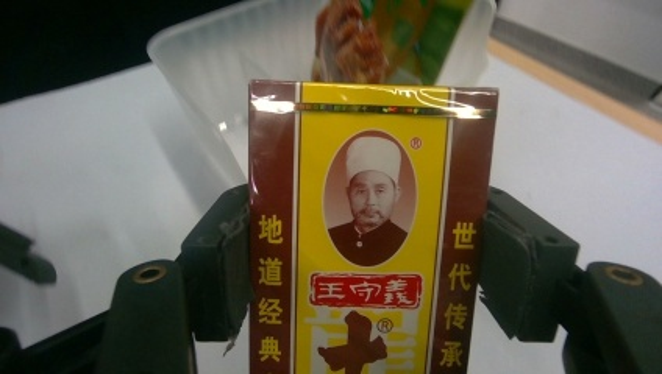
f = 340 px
the spot at (x=425, y=25) camera distance	22.2 centimeters
the spot at (x=644, y=215) camera distance	23.6 centimeters
the spot at (x=302, y=264) camera distance	8.3 centimeters
the spot at (x=520, y=220) camera distance	7.6 centimeters
the spot at (x=205, y=142) camera distance	29.1 centimeters
the spot at (x=206, y=204) camera distance	25.6 centimeters
the spot at (x=174, y=348) camera range	4.8 centimeters
the spot at (x=425, y=25) / the spot at (x=174, y=348) distance	23.3 centimeters
